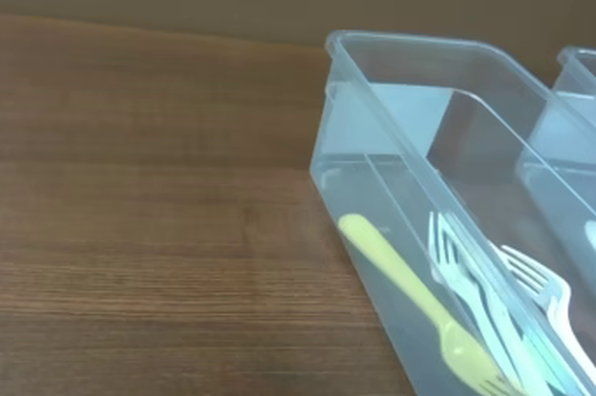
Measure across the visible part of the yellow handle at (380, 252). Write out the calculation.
Physical span ≈ 9.5 cm
Opposite edges: (343, 215), (450, 322)
Span in the image = √((450 − 343)² + (322 − 215)²) = 151 px
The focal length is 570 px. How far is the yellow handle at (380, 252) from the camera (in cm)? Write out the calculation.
Distance from the camera = focal length × physical span / span in the image = 570 × 9.5 / 151 = 35.9 cm
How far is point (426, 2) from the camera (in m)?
0.572
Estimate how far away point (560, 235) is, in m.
0.407
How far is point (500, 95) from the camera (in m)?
0.391
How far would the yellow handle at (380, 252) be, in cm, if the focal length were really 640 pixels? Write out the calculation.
Distance from the camera = focal length × physical span / span in the image = 640 × 9.5 / 151 = 40.3 cm
